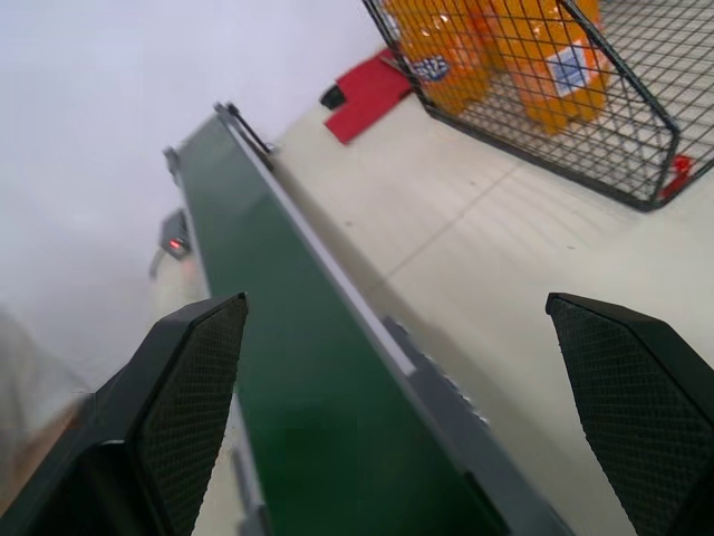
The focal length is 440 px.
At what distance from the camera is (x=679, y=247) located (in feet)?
0.74

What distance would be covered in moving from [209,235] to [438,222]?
0.20m

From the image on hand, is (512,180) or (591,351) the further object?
(512,180)

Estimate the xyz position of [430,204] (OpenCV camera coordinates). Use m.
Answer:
(0.061, -0.054, 0.367)

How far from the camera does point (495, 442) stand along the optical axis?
0.15m

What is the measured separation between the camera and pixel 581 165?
29.1 centimetres

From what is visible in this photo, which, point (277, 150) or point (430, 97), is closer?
point (430, 97)

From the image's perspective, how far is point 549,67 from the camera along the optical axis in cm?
28.8

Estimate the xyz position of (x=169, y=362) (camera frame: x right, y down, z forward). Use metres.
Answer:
(-0.029, 0.014, 0.067)

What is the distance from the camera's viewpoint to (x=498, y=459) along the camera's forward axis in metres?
0.15

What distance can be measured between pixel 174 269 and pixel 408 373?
0.51 meters

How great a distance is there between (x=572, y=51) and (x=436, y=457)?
249 millimetres

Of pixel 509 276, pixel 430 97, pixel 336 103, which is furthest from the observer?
pixel 336 103

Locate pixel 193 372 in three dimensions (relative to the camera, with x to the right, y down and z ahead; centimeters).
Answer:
(-2.7, 1.7, 7.3)

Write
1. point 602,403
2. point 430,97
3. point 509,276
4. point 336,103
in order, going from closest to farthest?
point 602,403 < point 509,276 < point 430,97 < point 336,103

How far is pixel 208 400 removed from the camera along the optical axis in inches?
3.07

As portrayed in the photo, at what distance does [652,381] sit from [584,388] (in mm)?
23

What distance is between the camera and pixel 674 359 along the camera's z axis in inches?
2.66

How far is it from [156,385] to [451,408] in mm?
126

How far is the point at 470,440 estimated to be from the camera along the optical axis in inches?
6.07

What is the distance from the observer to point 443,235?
337mm

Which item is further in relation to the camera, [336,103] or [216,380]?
[336,103]

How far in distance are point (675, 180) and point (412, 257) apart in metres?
0.17
